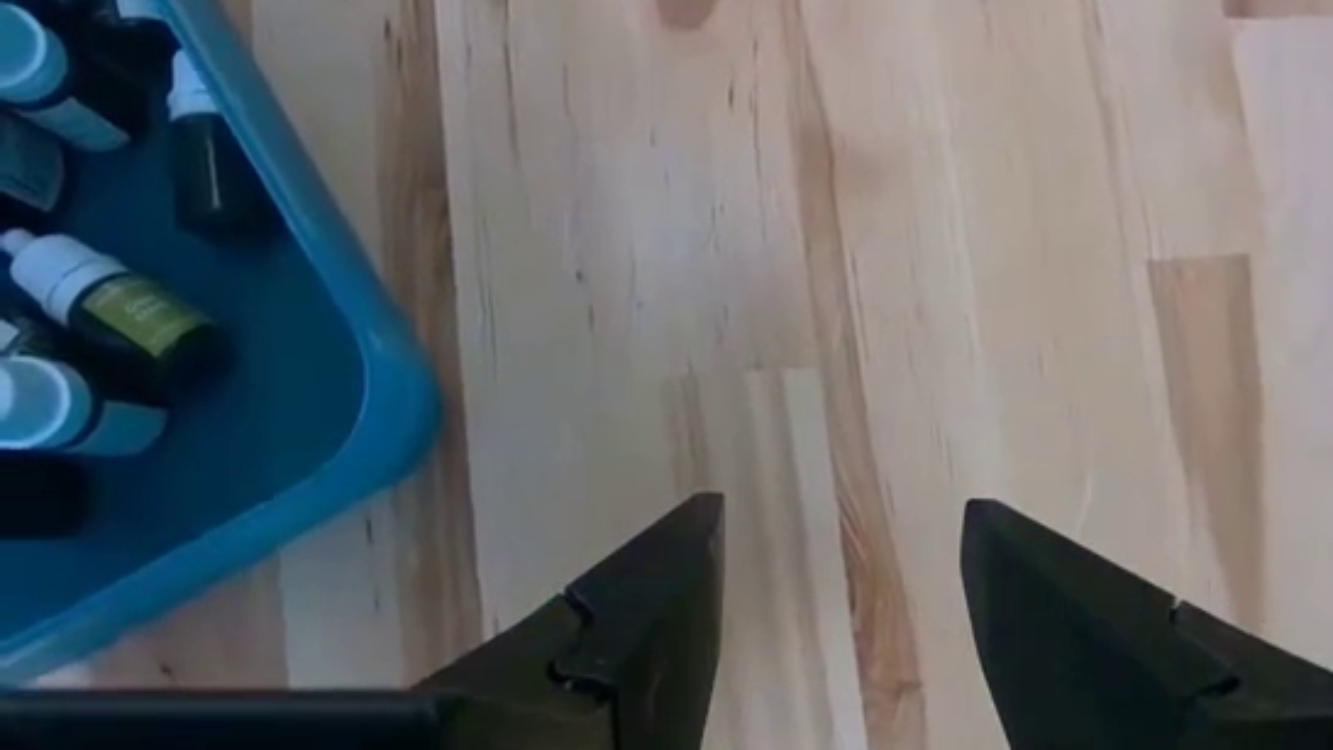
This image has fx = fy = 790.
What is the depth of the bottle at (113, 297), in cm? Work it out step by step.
Real size ~ 1.8 cm
Opposite edges: (84, 346), (129, 271)
Apparent size = sqrt((129 - 84)**2 + (346 - 271)**2) = 87 px
Distance = focal length * real size / apparent size = 790 * 1.8 / 87 = 16.3 cm
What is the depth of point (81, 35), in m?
0.177
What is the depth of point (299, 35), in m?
0.198
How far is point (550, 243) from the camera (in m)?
0.199
